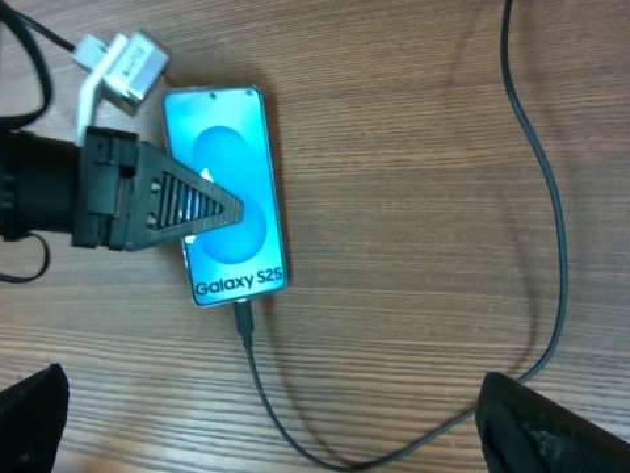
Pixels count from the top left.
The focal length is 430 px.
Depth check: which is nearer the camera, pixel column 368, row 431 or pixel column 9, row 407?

Pixel column 9, row 407.

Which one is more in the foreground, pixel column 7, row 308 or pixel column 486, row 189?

Pixel column 486, row 189.

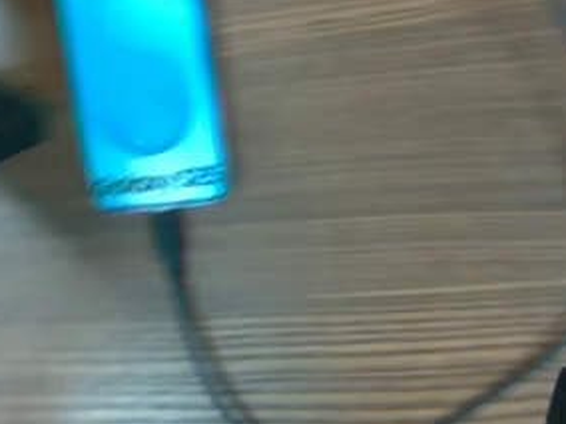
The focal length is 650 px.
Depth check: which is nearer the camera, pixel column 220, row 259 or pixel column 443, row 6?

Pixel column 443, row 6.

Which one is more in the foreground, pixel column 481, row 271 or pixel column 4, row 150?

Pixel column 4, row 150.

